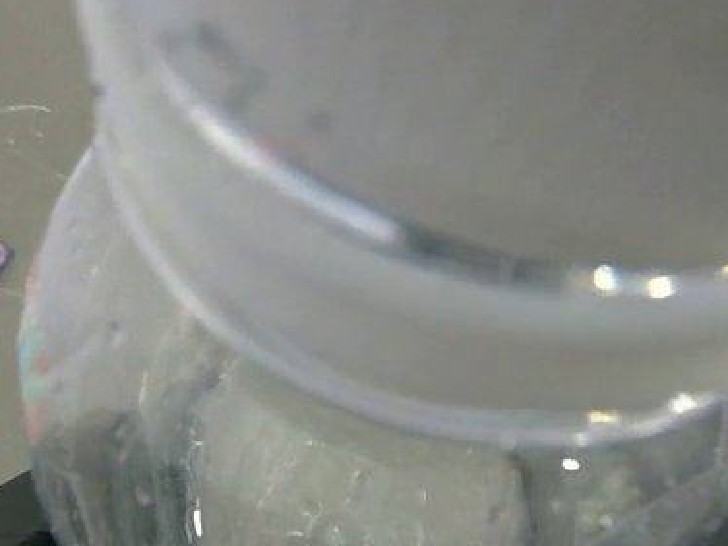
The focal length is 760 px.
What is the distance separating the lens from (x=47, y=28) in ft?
2.036

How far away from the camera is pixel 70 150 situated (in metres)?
0.569

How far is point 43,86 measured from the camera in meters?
0.593

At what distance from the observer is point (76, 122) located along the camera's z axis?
0.581 meters

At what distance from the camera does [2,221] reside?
1.752 ft
